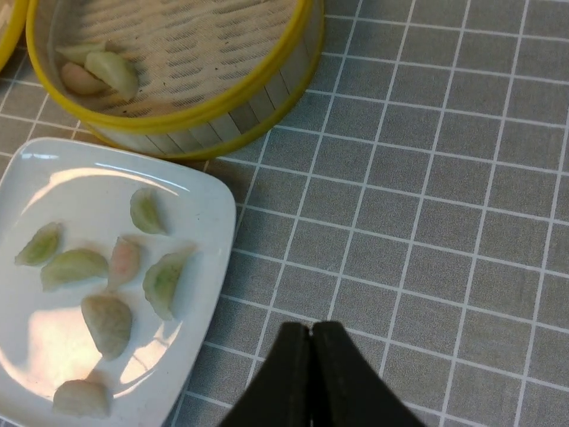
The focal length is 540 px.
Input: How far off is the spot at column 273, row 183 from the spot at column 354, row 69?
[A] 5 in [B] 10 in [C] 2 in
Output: A
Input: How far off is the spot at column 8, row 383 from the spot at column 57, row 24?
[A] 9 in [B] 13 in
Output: B
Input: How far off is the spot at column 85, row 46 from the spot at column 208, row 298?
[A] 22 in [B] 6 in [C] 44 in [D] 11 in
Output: D
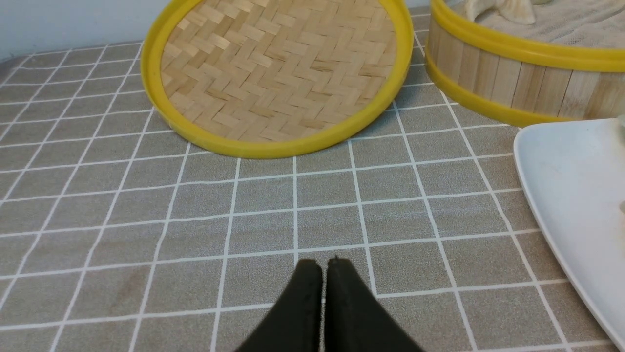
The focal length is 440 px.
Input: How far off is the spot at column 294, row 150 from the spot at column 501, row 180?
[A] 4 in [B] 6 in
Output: B
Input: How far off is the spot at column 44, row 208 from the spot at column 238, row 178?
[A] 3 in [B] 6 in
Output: B
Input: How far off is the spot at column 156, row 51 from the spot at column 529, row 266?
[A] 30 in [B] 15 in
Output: B
